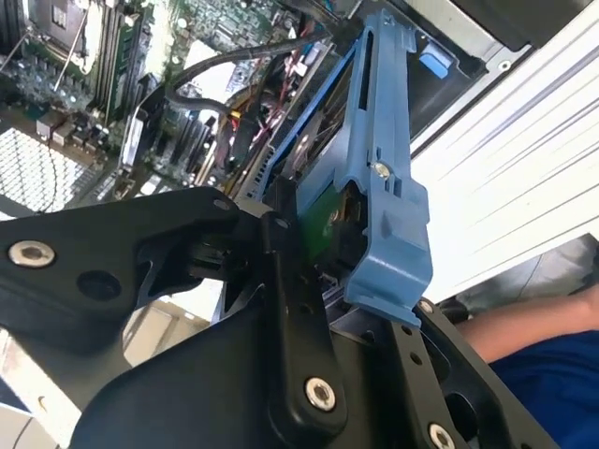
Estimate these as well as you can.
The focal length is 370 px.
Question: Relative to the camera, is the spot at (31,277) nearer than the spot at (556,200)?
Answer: Yes

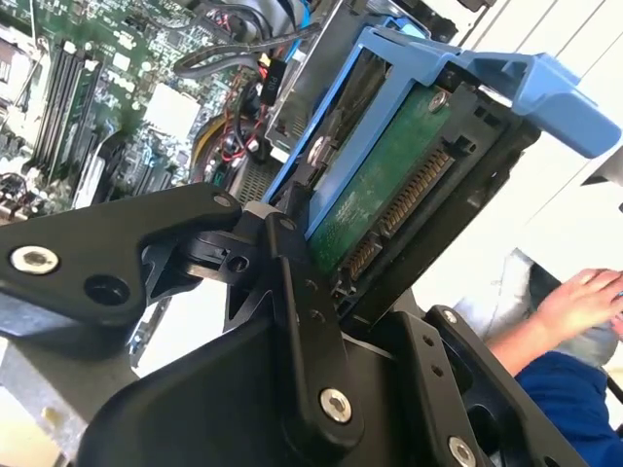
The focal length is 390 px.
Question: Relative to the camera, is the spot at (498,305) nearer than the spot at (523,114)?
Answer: No

